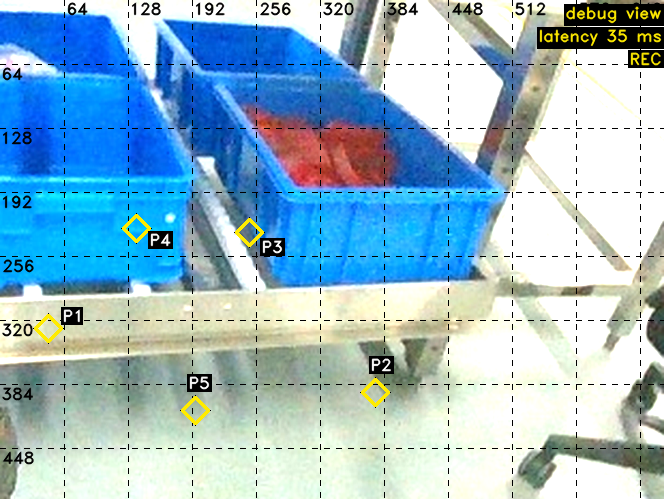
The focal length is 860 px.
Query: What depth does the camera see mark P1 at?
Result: 1.13 meters
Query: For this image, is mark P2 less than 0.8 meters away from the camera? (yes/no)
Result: no
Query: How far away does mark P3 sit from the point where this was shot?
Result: 1.44 meters
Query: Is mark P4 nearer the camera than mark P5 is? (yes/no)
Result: yes
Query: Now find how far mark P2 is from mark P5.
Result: 0.34 meters
